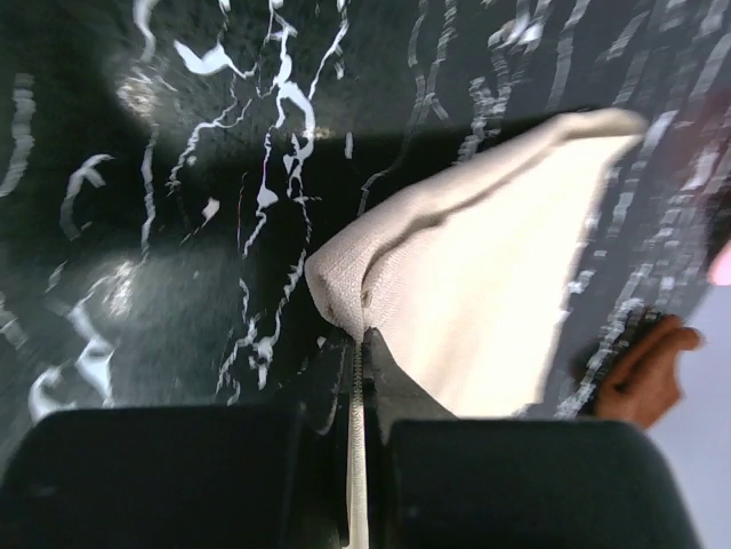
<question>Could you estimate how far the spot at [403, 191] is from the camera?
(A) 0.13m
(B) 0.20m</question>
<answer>B</answer>
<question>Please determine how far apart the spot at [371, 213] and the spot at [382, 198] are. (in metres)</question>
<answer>0.02m.</answer>
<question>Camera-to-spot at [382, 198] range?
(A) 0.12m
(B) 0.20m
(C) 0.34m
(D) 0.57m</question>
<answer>B</answer>
